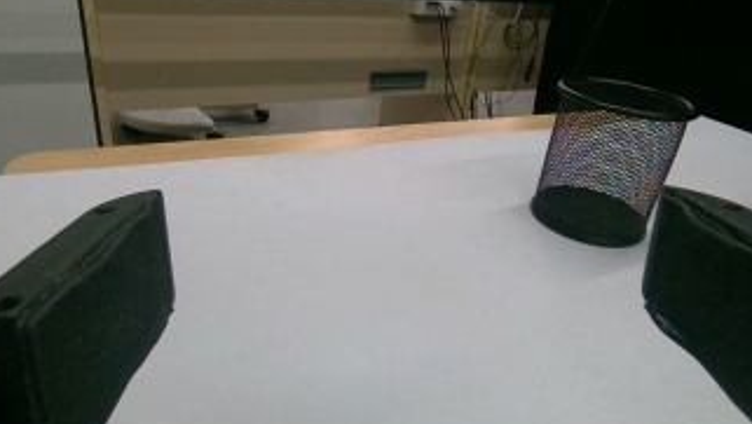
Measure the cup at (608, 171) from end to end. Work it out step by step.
Actual size ≈ 12.3 cm
Edges: (591, 241), (631, 82)
Apparent size = sqrt((631 - 591)^2 + (241 - 82)^2) = 164 px
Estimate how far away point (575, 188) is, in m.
0.35
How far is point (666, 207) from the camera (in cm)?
8.5
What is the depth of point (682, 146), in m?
0.56
